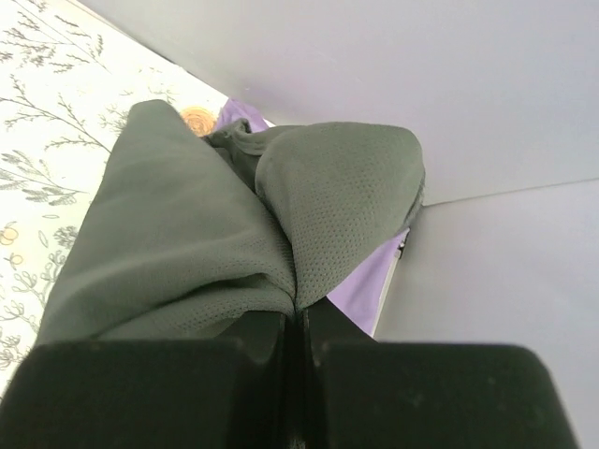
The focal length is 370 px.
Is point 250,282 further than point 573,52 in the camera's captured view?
No

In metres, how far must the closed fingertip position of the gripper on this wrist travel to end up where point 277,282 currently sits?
0.048

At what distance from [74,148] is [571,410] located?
0.429 meters

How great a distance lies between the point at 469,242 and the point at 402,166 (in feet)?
1.043

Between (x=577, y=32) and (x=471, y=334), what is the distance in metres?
0.256

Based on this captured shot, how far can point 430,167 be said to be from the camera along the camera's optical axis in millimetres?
378

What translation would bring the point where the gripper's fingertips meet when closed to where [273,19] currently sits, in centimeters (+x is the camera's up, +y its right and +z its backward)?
(16.8, -1.7, -11.0)

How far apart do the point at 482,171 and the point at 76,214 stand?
36.5cm

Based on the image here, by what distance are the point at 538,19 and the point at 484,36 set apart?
0.028 meters

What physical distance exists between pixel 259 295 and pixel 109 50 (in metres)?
0.321

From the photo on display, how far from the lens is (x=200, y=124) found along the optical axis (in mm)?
350

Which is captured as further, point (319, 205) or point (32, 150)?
point (32, 150)

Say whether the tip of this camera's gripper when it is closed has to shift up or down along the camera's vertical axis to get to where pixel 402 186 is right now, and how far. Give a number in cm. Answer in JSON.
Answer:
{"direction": "up", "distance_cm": 3.2}

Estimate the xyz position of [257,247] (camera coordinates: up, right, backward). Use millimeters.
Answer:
(-6, -12, -109)

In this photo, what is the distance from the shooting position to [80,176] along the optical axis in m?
0.304

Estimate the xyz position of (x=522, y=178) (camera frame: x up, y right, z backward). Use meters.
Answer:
(0.047, 0.206, -0.336)

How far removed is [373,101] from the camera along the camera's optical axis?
30.9 cm

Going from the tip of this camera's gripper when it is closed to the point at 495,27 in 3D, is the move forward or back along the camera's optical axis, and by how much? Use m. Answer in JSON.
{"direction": "forward", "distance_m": 0.057}

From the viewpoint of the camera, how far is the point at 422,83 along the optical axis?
10.59 inches

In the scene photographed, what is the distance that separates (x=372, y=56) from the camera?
26.0 cm

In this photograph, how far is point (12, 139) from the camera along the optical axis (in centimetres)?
28.5

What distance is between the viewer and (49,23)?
300 mm

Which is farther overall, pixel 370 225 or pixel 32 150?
pixel 32 150

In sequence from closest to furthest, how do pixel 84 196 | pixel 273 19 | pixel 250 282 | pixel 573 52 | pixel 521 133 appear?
1. pixel 250 282
2. pixel 573 52
3. pixel 273 19
4. pixel 521 133
5. pixel 84 196

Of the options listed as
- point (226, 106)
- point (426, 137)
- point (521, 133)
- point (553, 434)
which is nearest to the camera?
point (553, 434)

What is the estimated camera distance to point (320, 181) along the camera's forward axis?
0.348 feet

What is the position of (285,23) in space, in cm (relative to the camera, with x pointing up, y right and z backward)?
(14.6, -1.0, -26.0)
